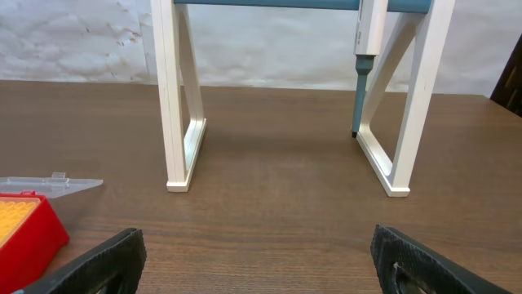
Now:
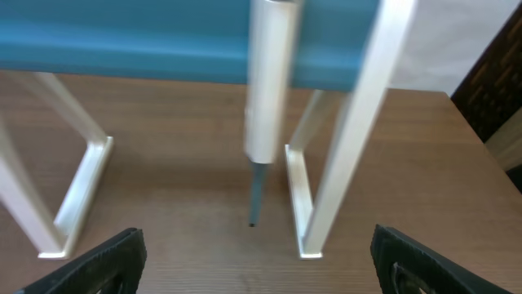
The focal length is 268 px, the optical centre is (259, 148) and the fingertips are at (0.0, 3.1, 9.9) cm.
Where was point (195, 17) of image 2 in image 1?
out of view
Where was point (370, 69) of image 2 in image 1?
out of view
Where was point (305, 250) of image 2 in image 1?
[393, 184]
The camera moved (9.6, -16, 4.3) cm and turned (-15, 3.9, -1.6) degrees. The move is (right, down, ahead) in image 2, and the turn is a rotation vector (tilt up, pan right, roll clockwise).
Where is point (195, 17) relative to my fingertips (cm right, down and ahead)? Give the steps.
Match in image 1: out of view, so can't triangulate
Depth ≈ 16.3 cm
Right of the camera = (x - centre x) × depth / focal length = (195 - 259) × 16.3 / 268 = -3.9 cm
Down from the camera = (y - centre y) × depth / focal length = (17 - 148) × 16.3 / 268 = -8.0 cm
From the fingertips = (right, down, depth) - fingertips = (-3.9, -8.0, 16.3) - (0.0, 3.1, 9.9) = (-3.9, -11.1, 6.4) cm
Between the fingers? no
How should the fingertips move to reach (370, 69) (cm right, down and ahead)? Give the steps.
Match in image 1: out of view, so can't triangulate
Depth ≈ 17.9 cm
Right of the camera ≈ 7.5 cm
Down from the camera ≈ -5.4 cm
From the fingertips = (right, down, depth) - fingertips = (7.5, -5.4, 17.9) - (0.0, 3.1, 9.9) = (7.5, -8.5, 8.0) cm
Between the fingers? no
